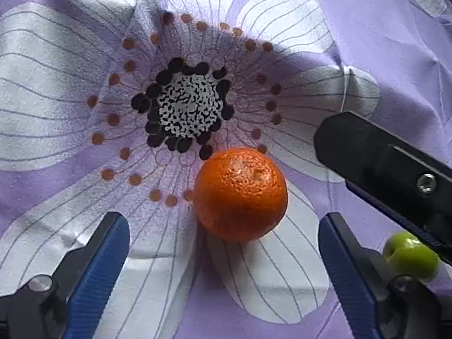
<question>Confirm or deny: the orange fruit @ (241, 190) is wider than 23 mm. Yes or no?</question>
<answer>Yes.</answer>
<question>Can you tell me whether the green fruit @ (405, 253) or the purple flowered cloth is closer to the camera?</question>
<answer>The purple flowered cloth.</answer>
